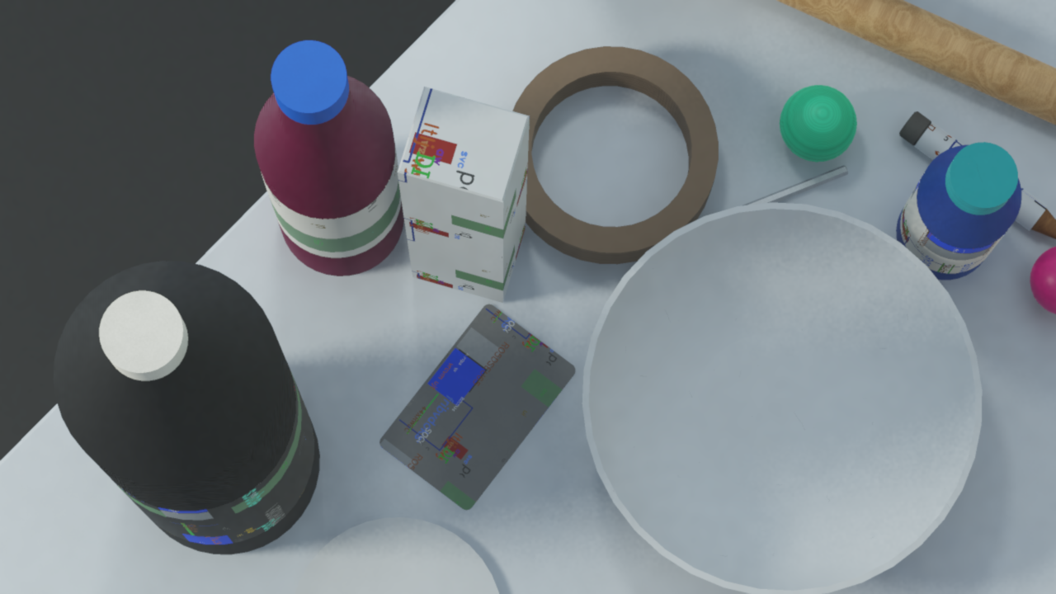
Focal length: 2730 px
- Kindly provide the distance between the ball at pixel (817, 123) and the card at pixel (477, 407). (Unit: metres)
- I'd say 0.21 m.
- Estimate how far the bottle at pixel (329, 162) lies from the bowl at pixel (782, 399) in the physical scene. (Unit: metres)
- Around 0.27 m.
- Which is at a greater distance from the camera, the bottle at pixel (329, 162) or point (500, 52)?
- I think point (500, 52).
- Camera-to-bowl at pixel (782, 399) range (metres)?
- About 1.29 m.
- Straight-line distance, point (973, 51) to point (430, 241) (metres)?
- That's roughly 0.29 m.
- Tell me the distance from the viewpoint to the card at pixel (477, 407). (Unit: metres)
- The card at pixel (477, 407) sits about 1.29 m away.
